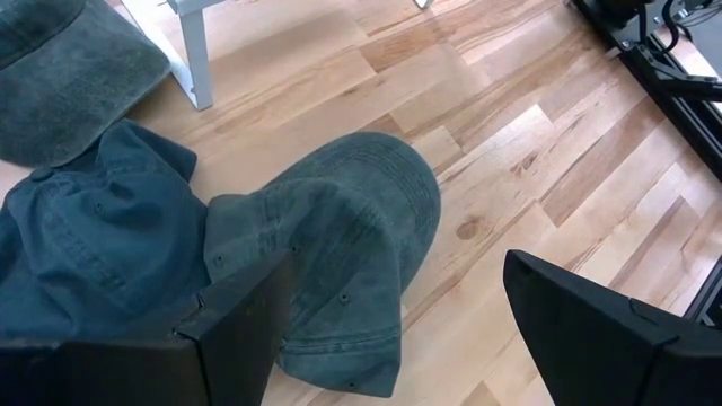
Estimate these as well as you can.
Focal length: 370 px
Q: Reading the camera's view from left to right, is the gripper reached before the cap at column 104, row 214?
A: no
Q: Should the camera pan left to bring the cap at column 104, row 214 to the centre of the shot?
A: yes
